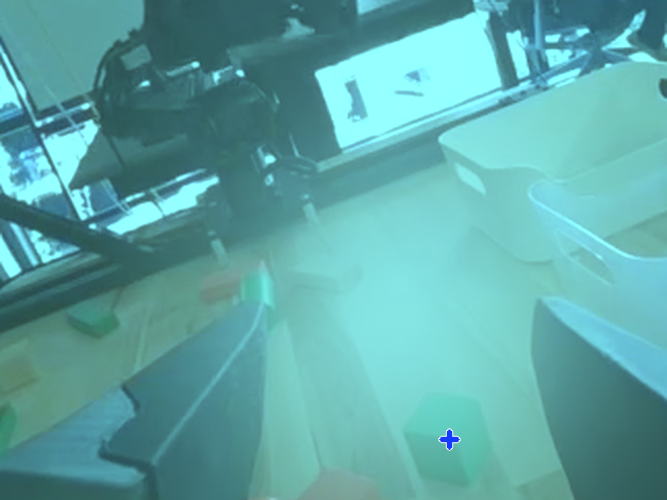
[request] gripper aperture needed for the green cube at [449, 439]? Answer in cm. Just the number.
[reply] 4.6
